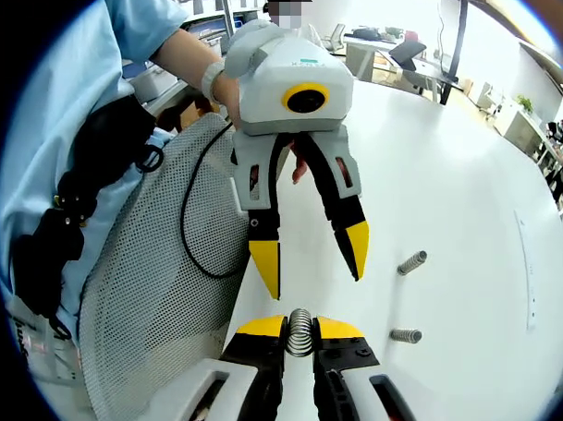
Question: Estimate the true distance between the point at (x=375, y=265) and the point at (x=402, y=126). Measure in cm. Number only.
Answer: 36.0

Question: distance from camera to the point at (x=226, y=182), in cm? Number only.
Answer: 26.4

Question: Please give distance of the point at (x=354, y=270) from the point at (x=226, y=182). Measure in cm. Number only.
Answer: 20.0

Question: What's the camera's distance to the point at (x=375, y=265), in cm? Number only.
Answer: 22.6

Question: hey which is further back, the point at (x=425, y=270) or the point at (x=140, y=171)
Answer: point at (x=425, y=270)

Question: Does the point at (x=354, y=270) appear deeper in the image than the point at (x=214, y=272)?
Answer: nope

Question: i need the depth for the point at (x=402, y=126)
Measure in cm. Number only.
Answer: 37.8

